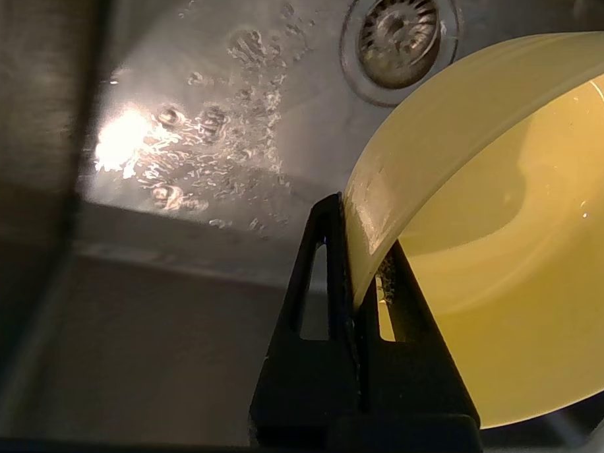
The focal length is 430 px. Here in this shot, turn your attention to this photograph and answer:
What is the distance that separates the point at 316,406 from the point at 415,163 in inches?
2.07

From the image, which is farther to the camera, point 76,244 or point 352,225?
point 76,244

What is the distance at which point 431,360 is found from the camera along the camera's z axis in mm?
78

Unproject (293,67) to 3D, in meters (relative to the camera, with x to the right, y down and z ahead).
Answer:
(-0.006, -0.130, 0.350)

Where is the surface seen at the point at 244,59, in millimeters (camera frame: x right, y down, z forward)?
(-44, -130, 334)

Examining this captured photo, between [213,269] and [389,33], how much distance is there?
266mm

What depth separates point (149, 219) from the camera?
0.374 m

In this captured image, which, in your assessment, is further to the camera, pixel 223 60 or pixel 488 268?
pixel 223 60

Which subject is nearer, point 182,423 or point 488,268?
point 488,268

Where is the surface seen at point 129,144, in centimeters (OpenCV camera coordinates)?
(-13.6, -6.5, 33.9)

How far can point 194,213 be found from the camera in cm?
38.6

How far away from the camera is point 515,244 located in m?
0.162

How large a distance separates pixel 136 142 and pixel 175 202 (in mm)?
61

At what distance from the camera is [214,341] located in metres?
0.357

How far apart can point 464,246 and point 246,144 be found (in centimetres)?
24.9

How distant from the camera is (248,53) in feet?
1.092

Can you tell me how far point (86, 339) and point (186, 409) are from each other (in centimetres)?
8.9

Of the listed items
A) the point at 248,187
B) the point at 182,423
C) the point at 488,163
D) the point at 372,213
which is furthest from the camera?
the point at 248,187

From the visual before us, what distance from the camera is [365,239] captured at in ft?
0.316

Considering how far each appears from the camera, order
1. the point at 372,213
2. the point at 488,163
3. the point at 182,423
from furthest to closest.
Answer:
the point at 182,423 > the point at 488,163 > the point at 372,213

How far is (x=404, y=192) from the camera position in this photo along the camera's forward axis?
0.089 m

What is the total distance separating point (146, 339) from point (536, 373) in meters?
0.276

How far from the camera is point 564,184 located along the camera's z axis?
0.151 metres
